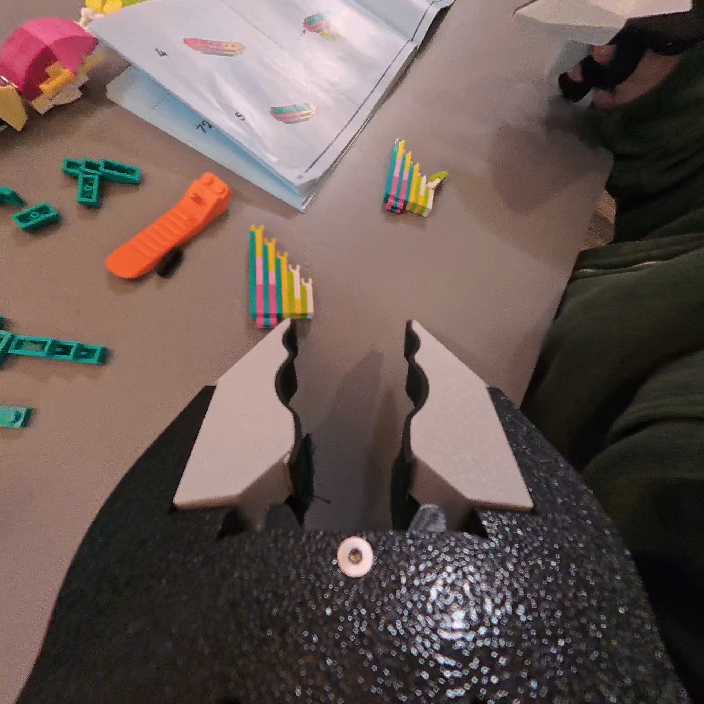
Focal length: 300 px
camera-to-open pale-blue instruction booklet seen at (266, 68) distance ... 19.1 centimeters
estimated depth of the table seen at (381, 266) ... 18.5 centimeters
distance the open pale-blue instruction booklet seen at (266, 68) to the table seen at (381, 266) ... 14.9 centimeters
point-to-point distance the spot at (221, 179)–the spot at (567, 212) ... 26.3 centimeters
